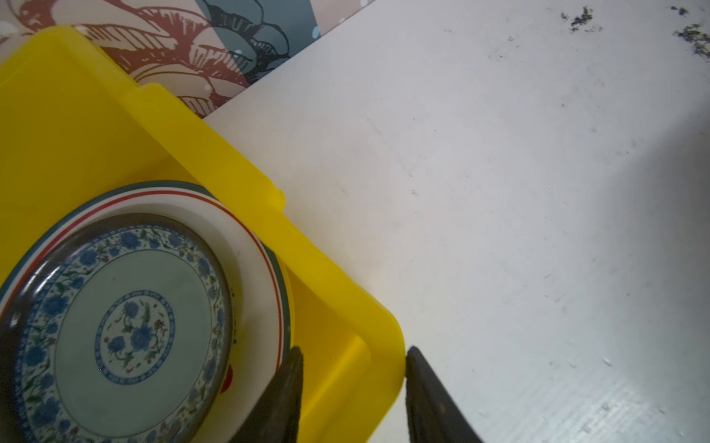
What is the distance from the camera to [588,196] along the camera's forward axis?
18.6cm

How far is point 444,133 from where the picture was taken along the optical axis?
20.8 cm

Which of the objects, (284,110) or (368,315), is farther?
(284,110)

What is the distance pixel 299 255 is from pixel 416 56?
0.214 metres

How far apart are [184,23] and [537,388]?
0.347 m

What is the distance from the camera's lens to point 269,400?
6.8 centimetres

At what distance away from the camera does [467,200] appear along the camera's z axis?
0.632 ft

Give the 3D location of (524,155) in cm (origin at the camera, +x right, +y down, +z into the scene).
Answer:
(13.5, -4.5, 19.7)

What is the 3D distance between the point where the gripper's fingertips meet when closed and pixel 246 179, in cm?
8.1

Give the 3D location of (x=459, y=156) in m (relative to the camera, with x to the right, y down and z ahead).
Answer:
(0.086, -0.045, 0.202)

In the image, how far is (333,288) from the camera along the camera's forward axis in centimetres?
9.2

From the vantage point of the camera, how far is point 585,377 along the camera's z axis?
15.9cm

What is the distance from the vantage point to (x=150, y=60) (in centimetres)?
19.3

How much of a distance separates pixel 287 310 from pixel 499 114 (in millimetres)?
215

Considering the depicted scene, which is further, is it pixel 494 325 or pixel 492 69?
pixel 492 69

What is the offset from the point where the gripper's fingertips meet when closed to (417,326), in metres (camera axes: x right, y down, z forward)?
(0.045, 0.022, 0.081)

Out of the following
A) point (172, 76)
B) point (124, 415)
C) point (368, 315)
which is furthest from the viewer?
point (172, 76)

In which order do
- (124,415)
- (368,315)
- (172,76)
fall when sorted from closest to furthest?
(368,315) → (124,415) → (172,76)

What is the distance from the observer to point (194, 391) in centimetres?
14.8

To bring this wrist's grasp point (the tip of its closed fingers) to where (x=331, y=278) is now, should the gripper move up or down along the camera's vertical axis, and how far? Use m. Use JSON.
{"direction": "up", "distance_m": 0.029}

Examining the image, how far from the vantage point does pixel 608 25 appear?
217mm

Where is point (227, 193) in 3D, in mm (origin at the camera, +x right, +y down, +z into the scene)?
(-52, -9, 104)

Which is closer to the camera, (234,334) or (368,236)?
(234,334)

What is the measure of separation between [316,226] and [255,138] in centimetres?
9.6

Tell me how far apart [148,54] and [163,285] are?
0.539 feet

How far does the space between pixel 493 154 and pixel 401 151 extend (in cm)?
7.2

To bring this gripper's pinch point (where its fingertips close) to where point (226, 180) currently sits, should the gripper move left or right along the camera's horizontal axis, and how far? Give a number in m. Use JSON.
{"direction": "left", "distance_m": 0.053}
